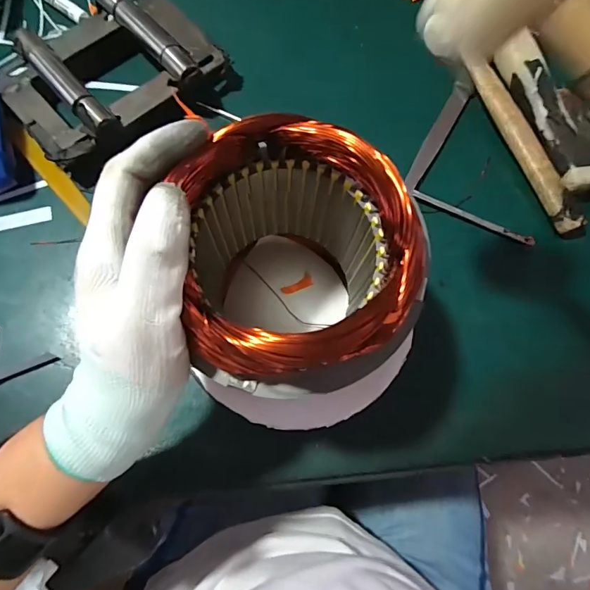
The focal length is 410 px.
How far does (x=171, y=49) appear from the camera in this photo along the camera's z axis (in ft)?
1.27

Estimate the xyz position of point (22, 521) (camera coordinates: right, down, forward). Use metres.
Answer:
(-0.135, 0.112, 0.208)

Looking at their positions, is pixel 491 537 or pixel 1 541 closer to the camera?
pixel 1 541

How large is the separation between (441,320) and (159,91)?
1.142 feet

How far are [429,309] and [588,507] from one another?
1.10 m

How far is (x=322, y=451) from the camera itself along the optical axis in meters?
0.34

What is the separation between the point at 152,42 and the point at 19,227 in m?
0.22

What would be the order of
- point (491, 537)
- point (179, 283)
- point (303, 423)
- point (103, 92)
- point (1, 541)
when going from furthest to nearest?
point (491, 537)
point (103, 92)
point (303, 423)
point (1, 541)
point (179, 283)

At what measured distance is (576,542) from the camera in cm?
107.7

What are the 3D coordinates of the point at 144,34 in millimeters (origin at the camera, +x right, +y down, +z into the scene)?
(-146, -253, 389)

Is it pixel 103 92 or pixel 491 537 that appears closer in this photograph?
pixel 103 92

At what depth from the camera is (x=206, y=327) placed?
0.19 m

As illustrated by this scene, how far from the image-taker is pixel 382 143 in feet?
1.53

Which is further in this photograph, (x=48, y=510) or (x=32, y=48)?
(x=32, y=48)

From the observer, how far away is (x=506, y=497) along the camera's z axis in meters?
1.08

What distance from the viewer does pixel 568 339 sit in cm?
36.5

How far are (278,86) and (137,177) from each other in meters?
0.32

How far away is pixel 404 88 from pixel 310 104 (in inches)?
4.23

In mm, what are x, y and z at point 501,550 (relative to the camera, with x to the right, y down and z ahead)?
(510, 629, 1053)

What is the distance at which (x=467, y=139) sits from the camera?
42.8cm

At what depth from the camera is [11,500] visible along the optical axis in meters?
0.21

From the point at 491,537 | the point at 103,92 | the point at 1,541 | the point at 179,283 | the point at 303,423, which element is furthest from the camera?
the point at 491,537

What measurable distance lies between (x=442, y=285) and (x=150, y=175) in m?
0.28
